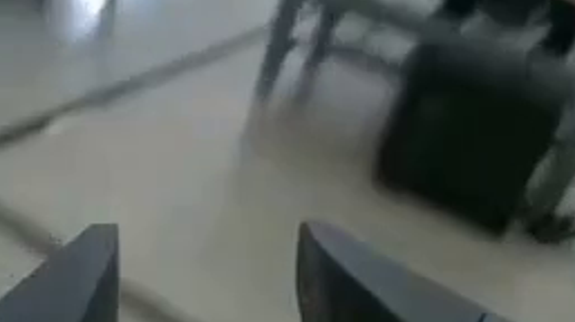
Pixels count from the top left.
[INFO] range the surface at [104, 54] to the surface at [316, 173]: 112 centimeters
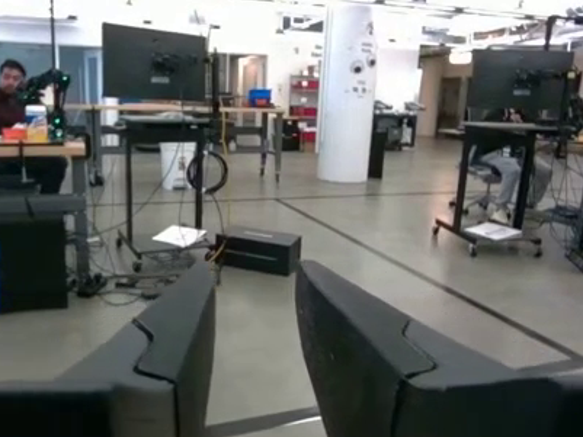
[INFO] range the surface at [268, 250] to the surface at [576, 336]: 171 centimeters
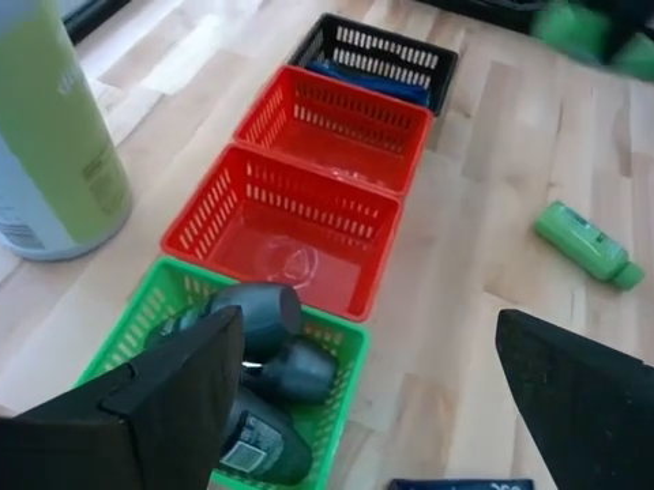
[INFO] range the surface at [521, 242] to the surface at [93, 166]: 36 centimeters
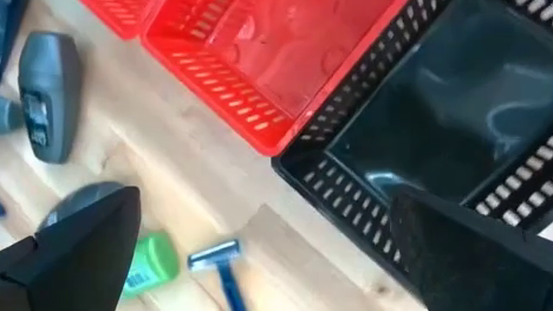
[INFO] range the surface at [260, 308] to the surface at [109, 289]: 22 centimeters
